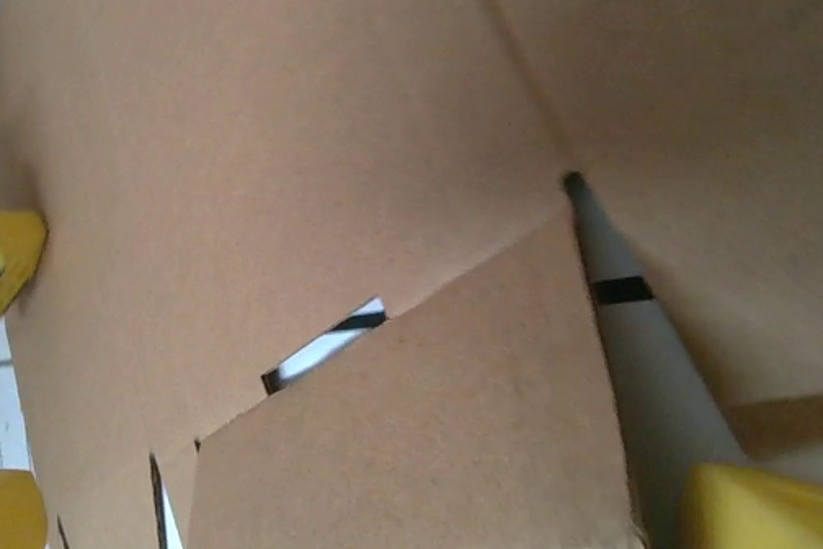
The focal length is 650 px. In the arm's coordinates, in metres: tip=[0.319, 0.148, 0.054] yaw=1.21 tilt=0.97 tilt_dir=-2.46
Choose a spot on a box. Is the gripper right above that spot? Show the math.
Box: at (288, 93)
Where the gripper would land: (504, 451)
Gap right in the picture ≈ -0.075 m
Gap up in the picture ≈ 0.077 m
Picture right, in the arm's axes = (cos(yaw), sin(yaw)) = (cos(1.21), sin(1.21)) = (0.353, 0.936)
Picture up, in the arm's axes = (-sin(yaw), cos(yaw)) = (-0.936, 0.353)
Move = gap right × picture right + gap up × picture up = -0.075 × (0.353, 0.936) + 0.077 × (-0.936, 0.353) = (-0.099, -0.043) m
Goal = tip + move = (0.319, 0.148) + (-0.099, -0.043) = (0.220, 0.105) m
Distance to move = √((-0.099)² + (-0.043)²) = 0.108 m
Lined up (within 0.02 m)? 0.108 ≥ 0.02, so no
